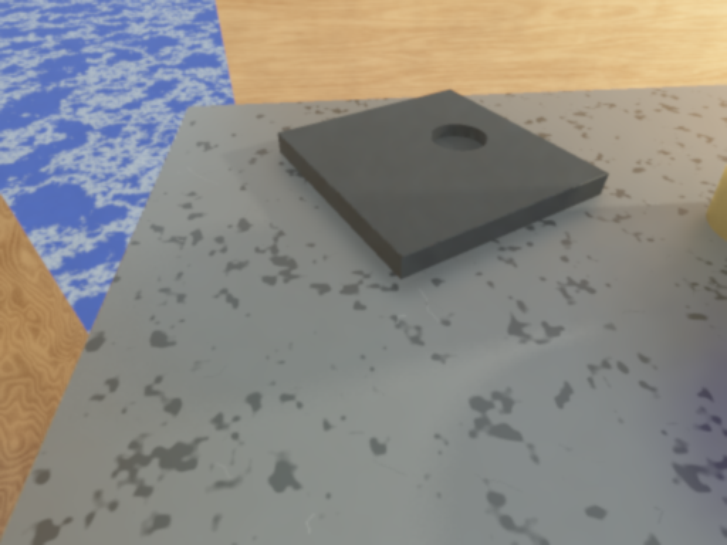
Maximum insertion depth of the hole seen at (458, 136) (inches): 0.3 in
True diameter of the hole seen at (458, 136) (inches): 1.3 in
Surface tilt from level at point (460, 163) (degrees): 0 deg
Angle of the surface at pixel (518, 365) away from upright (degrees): 90 deg
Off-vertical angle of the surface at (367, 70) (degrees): 0 deg
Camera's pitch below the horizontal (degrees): 43 deg
